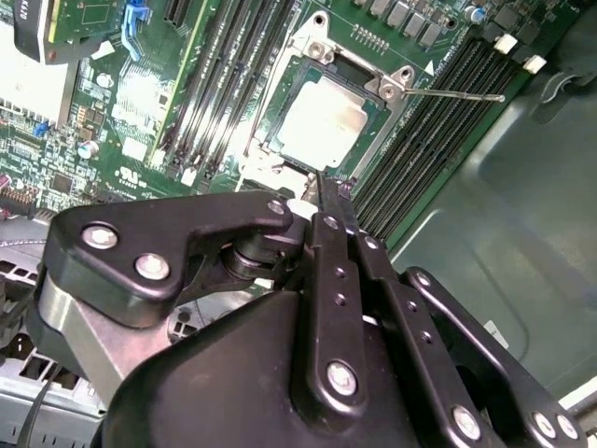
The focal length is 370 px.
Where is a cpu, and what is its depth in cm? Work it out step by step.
Location: (322, 126)
Edge pixels: (301, 161), (343, 89)
Span in pixels = sqrt((343 - 301)^2 + (161 - 89)^2) = 83 px
Real span ≈ 4.8 cm
Depth = focal length * real span / span in pixels = 370 * 4.8 / 83 = 21.4 cm
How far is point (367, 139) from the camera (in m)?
0.224
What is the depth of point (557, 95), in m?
0.190
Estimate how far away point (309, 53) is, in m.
0.194
